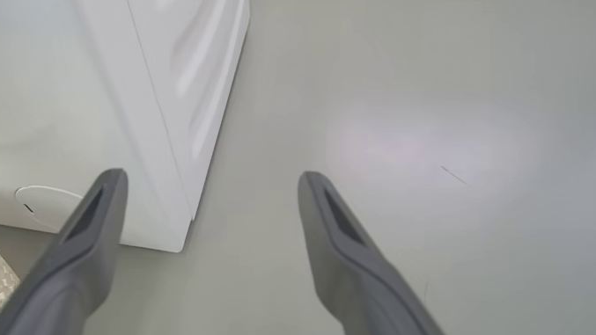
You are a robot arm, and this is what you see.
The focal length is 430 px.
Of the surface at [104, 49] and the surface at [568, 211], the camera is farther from the surface at [568, 211].
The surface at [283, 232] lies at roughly 18.8 inches from the camera.
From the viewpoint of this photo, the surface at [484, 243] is 18.9 inches away.
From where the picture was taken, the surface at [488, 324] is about 17.1 inches away.
